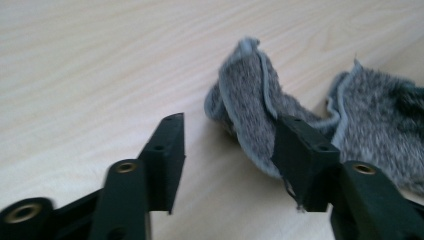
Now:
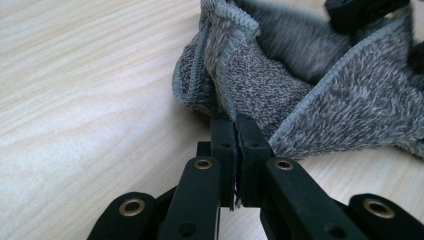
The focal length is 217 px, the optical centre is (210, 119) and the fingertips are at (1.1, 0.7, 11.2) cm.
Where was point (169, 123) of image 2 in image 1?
[198, 146]
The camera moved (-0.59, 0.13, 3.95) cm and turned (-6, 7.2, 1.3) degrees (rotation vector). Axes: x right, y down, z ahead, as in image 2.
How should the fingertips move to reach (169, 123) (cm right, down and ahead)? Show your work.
Match in image 1: (198, 146)
Lens distortion: small
Corrected for the turn = (198, 146) rotated by (6, -7.2, -1.3) degrees = (171, 124)
Parallax in x = 171 − 169 = 2 px, too small to triangulate
Depth ≈ 13.0 cm
Right of the camera = (x − centre x) × depth / focal length = (169 − 210) × 13.0 / 217 = -2.5 cm
Down from the camera = (y − centre y) × depth / focal length = (123 − 119) × 13.0 / 217 = 0.2 cm
From the fingertips = (right, down, depth) − fingertips = (-2.5, 0.2, 13.0) − (1.1, 0.7, 11.2) = (-3.6, -0.5, 1.8) cm
If I closed now, would that point be between the fingertips? no
